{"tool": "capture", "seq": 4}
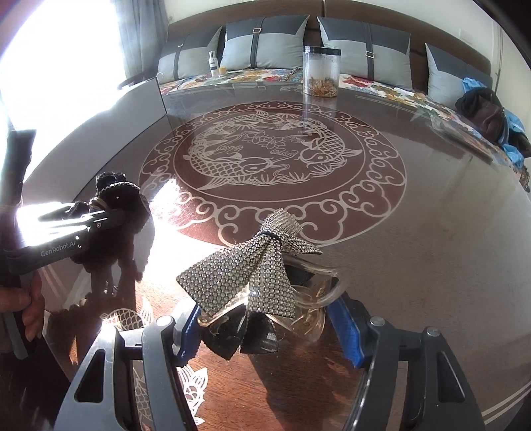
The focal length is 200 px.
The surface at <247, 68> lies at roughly 96.9 centimeters from the camera.
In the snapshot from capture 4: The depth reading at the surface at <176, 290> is 13.6 centimeters.
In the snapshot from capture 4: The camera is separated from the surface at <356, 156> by 21.9 centimeters.
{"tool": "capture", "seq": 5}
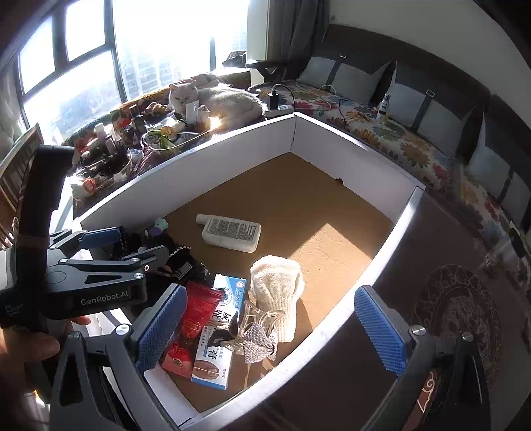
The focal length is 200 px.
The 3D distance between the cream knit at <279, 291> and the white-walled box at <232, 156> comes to 25.6 centimeters.
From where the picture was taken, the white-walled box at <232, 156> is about 35.6 centimeters away.
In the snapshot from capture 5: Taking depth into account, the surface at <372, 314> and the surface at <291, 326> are 14.6 centimeters apart.
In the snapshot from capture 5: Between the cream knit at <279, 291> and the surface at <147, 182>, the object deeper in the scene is the surface at <147, 182>.
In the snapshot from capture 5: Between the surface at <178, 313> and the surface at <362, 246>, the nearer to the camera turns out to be the surface at <178, 313>.
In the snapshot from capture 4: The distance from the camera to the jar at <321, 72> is 33.2 centimeters.
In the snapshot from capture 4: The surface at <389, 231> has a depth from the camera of 15.3 centimeters.
